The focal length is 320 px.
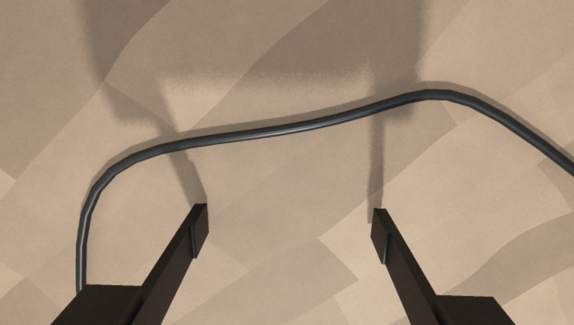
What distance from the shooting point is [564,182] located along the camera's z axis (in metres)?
0.128

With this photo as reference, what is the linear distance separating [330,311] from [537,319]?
100 millimetres

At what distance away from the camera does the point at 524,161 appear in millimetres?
125

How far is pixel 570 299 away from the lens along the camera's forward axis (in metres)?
0.150

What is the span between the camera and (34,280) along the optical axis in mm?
144

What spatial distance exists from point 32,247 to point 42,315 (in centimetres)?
3.9

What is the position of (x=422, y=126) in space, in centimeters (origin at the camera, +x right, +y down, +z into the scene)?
(5.1, -1.4, 11.9)

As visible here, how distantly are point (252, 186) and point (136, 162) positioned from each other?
45 millimetres

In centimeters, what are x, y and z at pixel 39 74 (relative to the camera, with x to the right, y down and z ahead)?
(-8.7, -3.1, 11.2)

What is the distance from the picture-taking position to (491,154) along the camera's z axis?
12.4 centimetres

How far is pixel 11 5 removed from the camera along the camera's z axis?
0.342ft

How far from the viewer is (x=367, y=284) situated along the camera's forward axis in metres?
0.146

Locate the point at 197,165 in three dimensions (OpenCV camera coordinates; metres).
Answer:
(-0.035, 0.001, 0.124)

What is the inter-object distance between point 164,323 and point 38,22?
0.135 metres

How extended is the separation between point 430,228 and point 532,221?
0.043 metres

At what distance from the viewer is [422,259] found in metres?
0.141

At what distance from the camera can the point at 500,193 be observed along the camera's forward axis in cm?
13.0

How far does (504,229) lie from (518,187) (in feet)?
0.064
